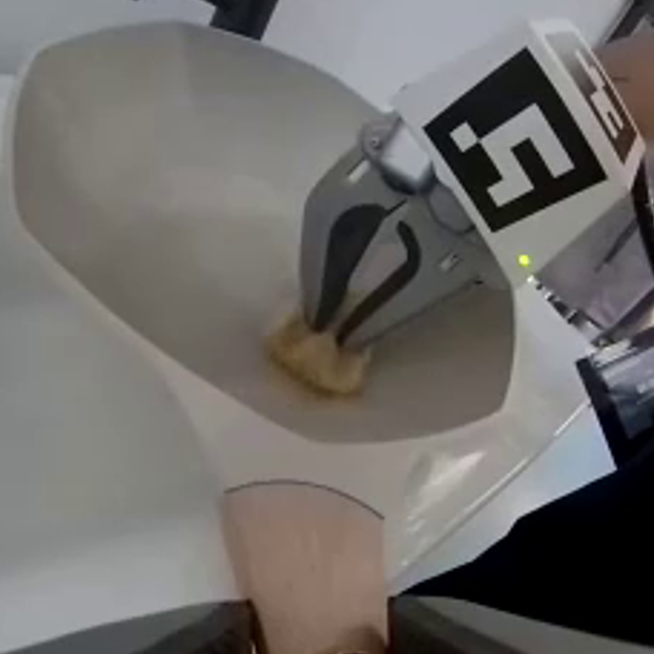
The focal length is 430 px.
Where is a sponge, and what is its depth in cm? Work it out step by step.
Location: (305, 354)
Endpoints: (273, 333), (362, 386)
Apparent span = sqrt((362 - 273)^2 + (386 - 333)^2) = 104 px
Actual span: about 6.4 cm
Depth = focal length * actual span / apparent span = 430 * 6.4 / 104 = 26.5 cm
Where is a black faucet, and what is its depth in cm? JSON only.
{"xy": [242, 1], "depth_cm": 24.7}
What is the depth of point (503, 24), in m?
0.450
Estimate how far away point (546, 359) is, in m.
0.387
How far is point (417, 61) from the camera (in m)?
0.455
